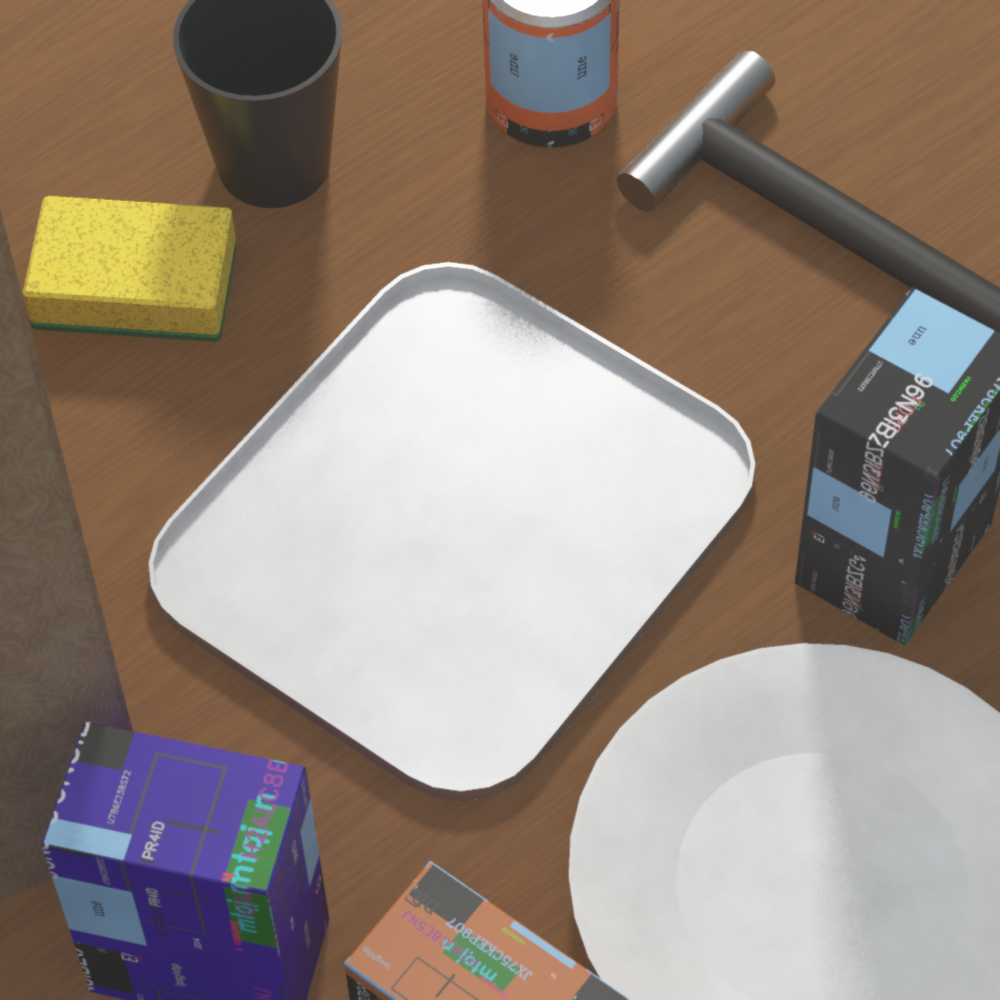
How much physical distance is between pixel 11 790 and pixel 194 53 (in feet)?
1.485

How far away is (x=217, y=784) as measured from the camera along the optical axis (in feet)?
4.376

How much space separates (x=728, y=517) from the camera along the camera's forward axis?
62.07 inches

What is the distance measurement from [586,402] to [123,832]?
415 millimetres

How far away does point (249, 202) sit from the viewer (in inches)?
66.94

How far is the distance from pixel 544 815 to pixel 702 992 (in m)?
0.121

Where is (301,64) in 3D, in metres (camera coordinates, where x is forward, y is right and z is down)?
(1.690, -0.109, -0.239)

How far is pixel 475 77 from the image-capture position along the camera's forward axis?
5.734ft

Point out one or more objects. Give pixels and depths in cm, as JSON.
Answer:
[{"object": "box", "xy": [903, 467], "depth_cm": 142.4}]

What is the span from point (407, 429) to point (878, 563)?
269mm

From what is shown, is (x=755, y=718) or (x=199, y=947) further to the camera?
(x=755, y=718)

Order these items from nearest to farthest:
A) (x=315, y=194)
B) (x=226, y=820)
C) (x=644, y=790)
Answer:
(x=226, y=820) → (x=644, y=790) → (x=315, y=194)

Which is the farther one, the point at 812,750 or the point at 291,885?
the point at 812,750

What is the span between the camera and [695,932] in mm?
1464

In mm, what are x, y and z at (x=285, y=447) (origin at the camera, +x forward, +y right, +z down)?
(1614, -112, -27)

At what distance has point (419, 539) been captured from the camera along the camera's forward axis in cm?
158.3

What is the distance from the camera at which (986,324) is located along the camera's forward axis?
5.351ft

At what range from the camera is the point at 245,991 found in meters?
1.409
